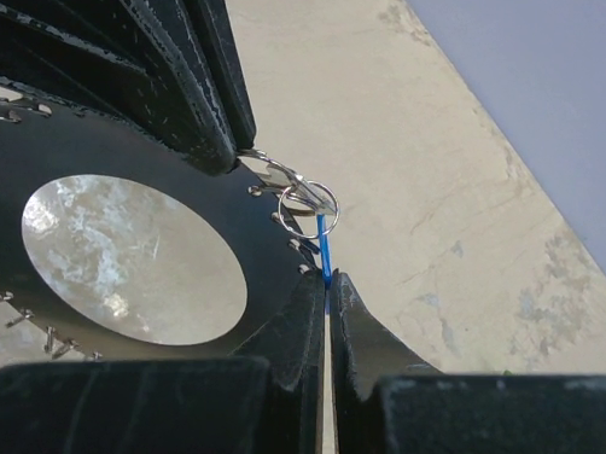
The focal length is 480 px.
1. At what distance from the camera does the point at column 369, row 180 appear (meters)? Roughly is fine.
Roughly 0.48 meters.
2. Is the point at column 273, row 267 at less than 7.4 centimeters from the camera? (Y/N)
N
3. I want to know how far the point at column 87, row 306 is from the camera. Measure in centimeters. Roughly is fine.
Close to 34 centimeters.
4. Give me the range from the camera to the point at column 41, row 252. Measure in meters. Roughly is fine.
The point at column 41, row 252 sits about 0.34 meters away.
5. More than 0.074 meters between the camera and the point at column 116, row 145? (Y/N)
Y
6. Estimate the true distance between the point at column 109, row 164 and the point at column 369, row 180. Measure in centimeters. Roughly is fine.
The distance is about 34 centimeters.
